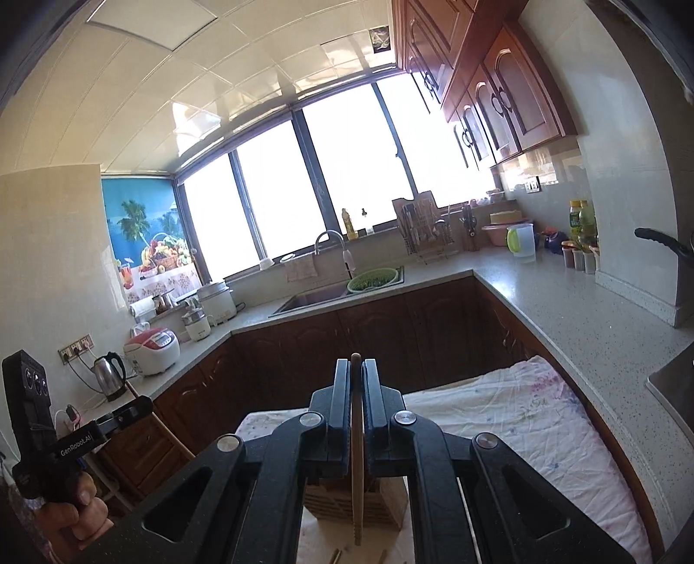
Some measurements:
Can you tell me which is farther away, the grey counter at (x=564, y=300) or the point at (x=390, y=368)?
Probably the point at (x=390, y=368).
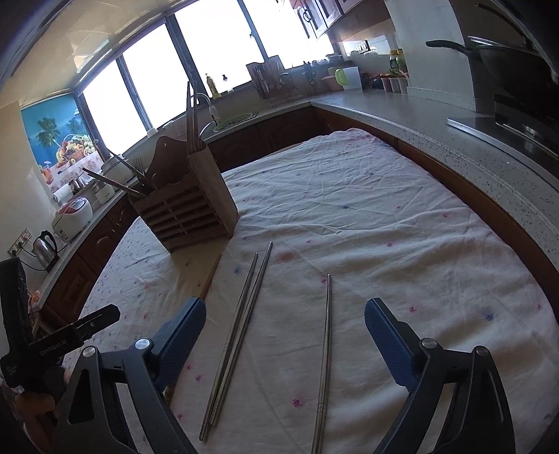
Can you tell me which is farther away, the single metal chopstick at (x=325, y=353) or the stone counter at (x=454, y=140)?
Probably the stone counter.
